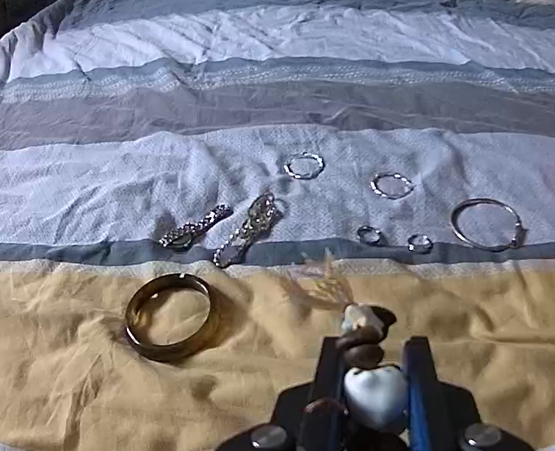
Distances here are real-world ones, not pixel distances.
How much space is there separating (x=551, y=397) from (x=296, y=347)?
0.585ft

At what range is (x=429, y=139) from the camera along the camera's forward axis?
1.584 feet

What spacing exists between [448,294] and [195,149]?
0.30 m

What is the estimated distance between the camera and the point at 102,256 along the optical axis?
38.1 centimetres

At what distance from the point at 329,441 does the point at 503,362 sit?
24.4 cm

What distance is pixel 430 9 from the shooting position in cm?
95.8

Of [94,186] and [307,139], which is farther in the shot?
[307,139]

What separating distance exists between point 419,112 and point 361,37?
0.33 meters

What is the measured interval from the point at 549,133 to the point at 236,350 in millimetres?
467

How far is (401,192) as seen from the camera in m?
0.42

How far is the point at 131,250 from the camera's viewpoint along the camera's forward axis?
15.07 inches

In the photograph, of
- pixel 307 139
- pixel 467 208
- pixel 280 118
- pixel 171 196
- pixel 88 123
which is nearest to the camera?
pixel 467 208

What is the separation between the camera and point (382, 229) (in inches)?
15.10

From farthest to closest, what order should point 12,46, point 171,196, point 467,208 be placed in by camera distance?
point 12,46
point 171,196
point 467,208

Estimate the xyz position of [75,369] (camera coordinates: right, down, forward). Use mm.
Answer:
(-152, 101, 295)

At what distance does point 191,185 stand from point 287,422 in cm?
37.4

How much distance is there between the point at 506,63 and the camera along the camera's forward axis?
2.258 ft

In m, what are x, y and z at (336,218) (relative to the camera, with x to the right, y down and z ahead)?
(0.052, -0.006, 0.395)

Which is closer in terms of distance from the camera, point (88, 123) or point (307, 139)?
point (307, 139)

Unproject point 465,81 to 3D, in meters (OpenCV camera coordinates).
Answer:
(0.277, -0.223, 0.618)

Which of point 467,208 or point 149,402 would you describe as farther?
point 467,208

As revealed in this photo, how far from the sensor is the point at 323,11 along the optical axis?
3.053ft

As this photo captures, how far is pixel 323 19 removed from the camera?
88.4 centimetres
